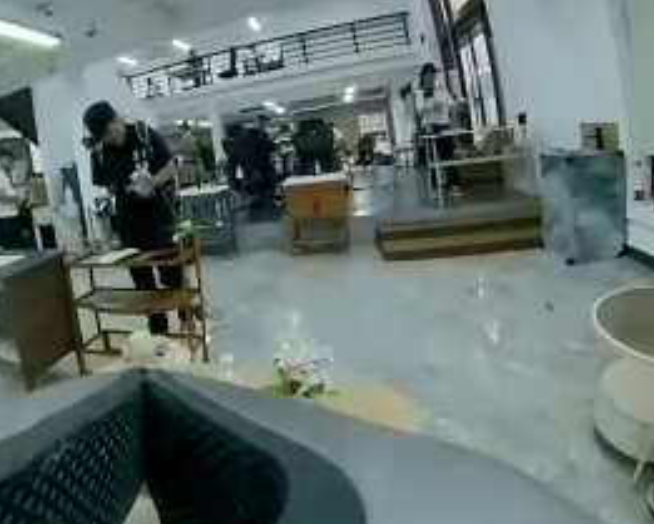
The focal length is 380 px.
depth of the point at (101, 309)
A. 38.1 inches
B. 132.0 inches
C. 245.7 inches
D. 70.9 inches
D
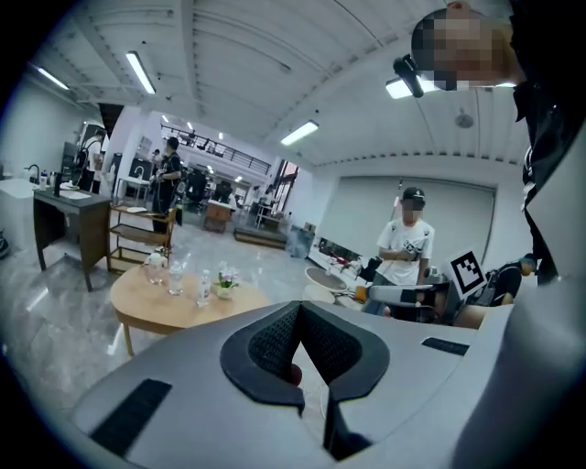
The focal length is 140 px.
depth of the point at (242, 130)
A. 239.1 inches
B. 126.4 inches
B
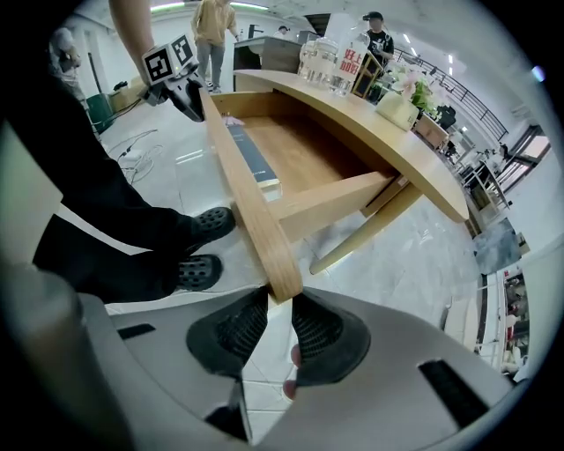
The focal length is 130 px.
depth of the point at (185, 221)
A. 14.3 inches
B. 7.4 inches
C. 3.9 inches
A
